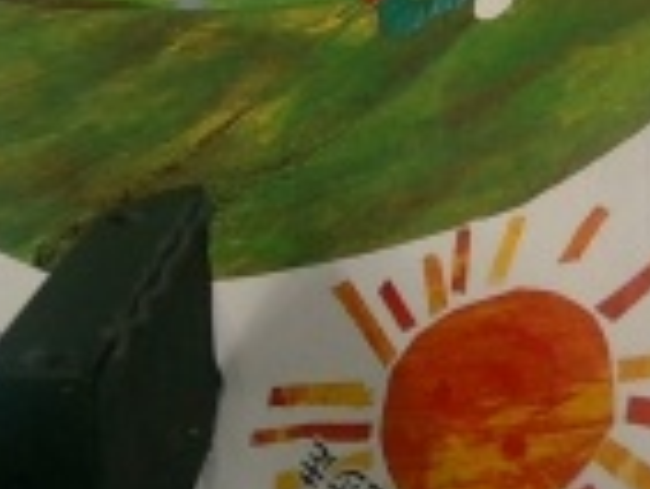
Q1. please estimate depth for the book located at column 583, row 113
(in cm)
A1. 9.4 centimetres.

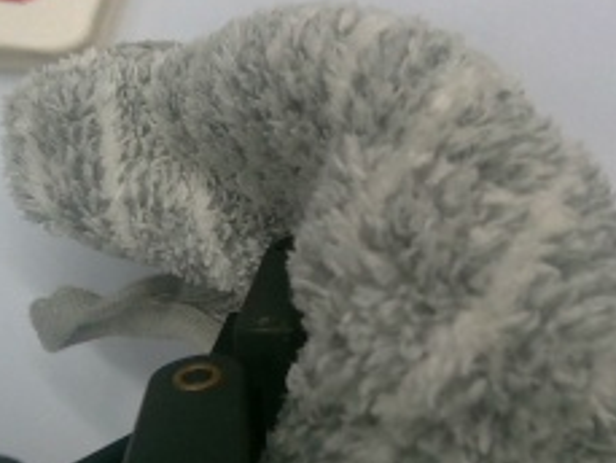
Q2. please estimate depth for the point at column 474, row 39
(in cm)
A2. 18.3 centimetres.

